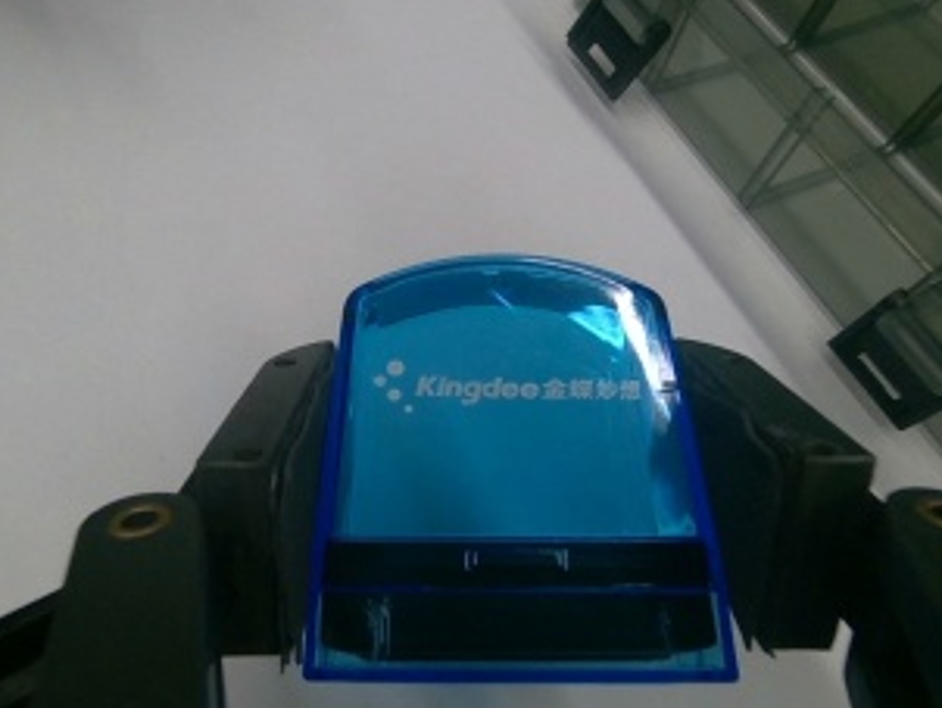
The translucent blue case at pixel x=516, y=562 — how wide is it in reality? [cm]
Answer:
4.5 centimeters
